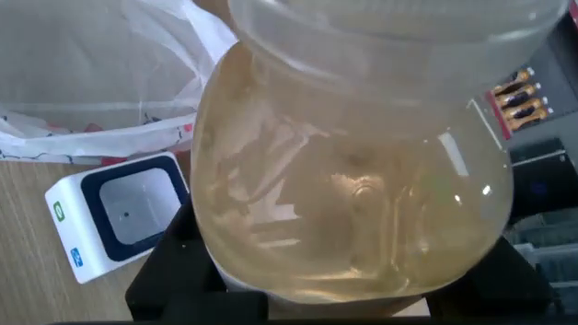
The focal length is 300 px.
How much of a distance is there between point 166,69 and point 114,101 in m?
0.087

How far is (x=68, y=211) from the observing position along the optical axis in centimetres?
24.8

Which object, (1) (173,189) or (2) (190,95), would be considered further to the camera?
(2) (190,95)

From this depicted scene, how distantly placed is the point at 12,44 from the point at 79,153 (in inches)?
5.62

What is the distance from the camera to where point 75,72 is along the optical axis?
0.321 m

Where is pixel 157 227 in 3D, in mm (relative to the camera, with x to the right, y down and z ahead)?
(-123, 61, 276)

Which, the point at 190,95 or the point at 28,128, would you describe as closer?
the point at 28,128

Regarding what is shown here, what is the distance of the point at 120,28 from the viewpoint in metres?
0.363

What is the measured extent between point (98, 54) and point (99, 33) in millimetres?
27

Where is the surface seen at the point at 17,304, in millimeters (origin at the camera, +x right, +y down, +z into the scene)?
(-221, 116, 238)

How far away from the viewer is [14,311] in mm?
236

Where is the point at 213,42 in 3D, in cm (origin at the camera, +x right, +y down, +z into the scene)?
(-9.6, -15.2, 37.6)

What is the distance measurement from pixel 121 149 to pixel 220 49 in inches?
7.17

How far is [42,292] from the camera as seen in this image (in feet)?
0.822

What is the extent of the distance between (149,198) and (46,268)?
103 mm

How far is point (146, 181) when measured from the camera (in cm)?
28.2

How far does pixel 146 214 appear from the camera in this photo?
0.273 meters

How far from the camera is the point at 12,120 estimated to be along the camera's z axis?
0.228 meters

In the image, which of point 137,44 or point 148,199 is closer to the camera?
point 148,199

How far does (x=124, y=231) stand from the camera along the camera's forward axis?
25.7 cm

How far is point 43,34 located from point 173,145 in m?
0.175
